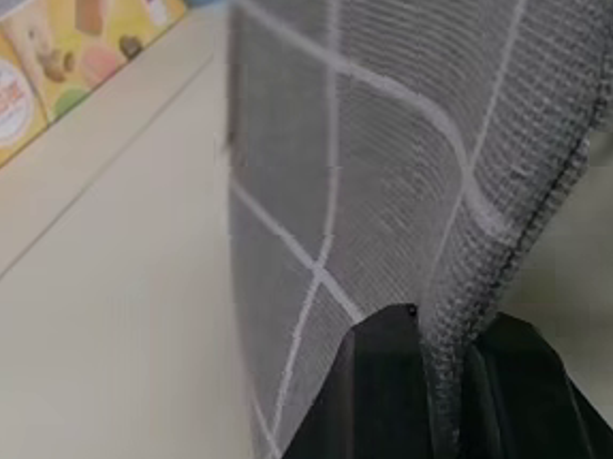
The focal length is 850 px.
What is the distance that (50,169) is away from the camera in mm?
412

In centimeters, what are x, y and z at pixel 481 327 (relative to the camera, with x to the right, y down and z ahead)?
(1.7, 0.9, 8.0)

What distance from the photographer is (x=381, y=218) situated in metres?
0.117

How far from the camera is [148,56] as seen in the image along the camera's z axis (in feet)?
1.631

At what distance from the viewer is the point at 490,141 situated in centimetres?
7.7

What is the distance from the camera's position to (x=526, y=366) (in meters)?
0.073

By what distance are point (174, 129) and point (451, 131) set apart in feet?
1.011

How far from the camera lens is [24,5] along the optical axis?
45.1 centimetres

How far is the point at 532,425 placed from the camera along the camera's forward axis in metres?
0.068

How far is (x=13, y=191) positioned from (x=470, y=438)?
1.211 feet

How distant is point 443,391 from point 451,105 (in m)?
0.031

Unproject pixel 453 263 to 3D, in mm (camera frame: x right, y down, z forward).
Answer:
(14, 3, 80)

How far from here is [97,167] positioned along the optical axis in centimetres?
38.6

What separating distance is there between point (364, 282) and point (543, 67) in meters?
0.057

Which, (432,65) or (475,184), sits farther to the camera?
(432,65)

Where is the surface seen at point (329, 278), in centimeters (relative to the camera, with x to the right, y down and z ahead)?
(0.4, 0.8, 13.2)

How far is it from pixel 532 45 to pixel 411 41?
3.5cm

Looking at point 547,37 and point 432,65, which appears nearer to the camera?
point 547,37

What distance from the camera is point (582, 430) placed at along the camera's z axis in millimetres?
68
